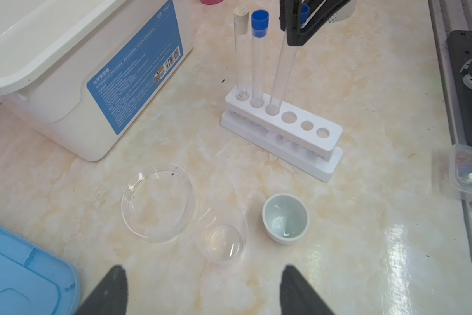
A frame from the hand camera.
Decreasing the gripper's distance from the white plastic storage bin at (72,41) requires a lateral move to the left.
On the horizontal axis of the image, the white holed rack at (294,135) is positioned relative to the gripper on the right.
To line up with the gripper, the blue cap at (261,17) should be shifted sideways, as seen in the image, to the left.
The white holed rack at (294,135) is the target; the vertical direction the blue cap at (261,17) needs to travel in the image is down.
